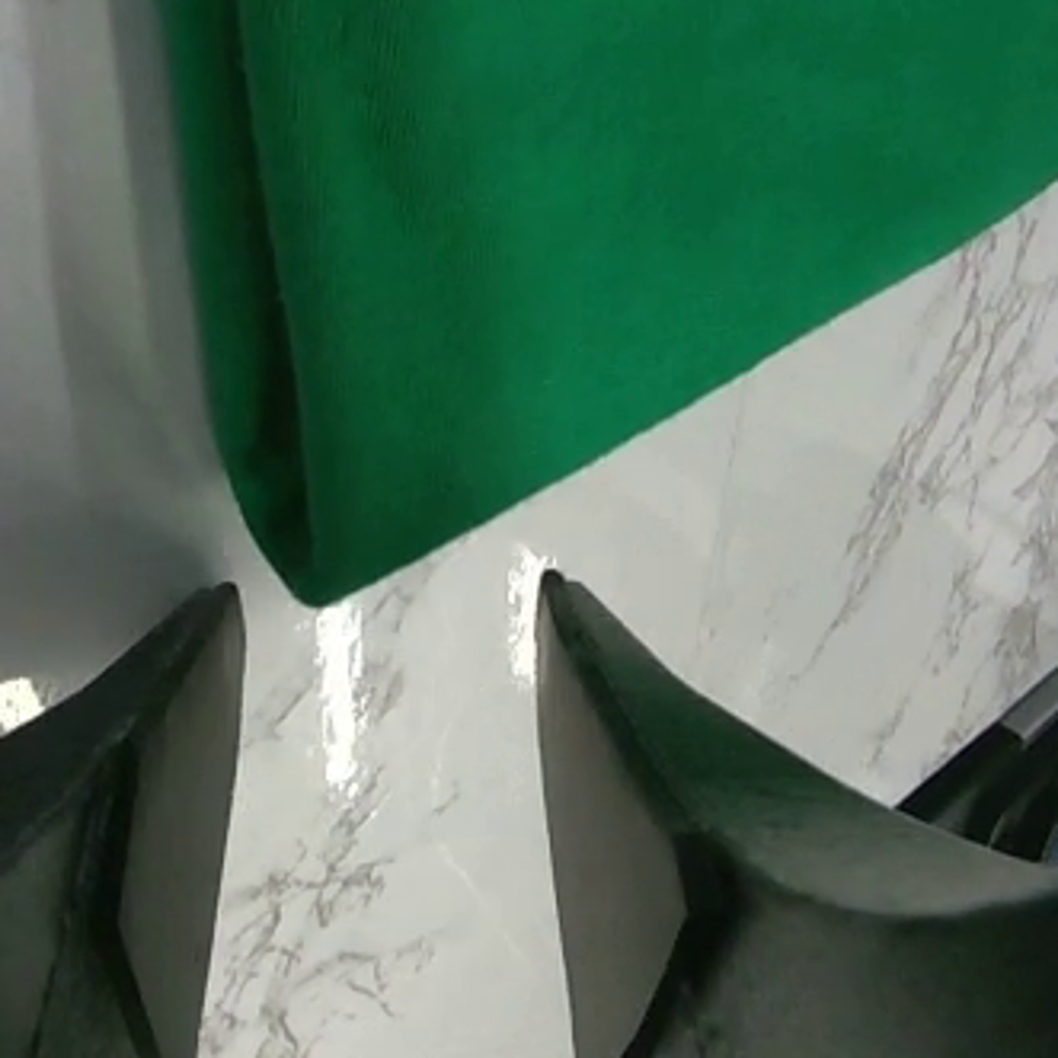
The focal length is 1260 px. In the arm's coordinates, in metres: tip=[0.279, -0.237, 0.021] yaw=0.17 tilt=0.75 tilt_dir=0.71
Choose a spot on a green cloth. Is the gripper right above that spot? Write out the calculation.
Green cloth: pixel (628, 23)
Spot straight below the gripper: (311, 563)
Gap right in the picture: about 0.033 m
Gap up in the picture: about 0.063 m
Picture right, in the arm's axes = (cos(yaw), sin(yaw)) = (cos(0.17), sin(0.17)) = (0.986, 0.169)
Picture up, in the arm's axes = (-sin(yaw), cos(yaw)) = (-0.169, 0.986)
Move = gap right * picture right + gap up * picture up = 0.033 * (0.986, 0.169) + 0.063 * (-0.169, 0.986) = (0.022, 0.068) m
New position = tip + move = (0.279, -0.237) + (0.022, 0.068) = (0.301, -0.169) m
Distance to move = sqrt(0.022^2 + 0.068^2) = 0.071 m
Lined up (within 0.02 m)? 0.071 >= 0.02, so no
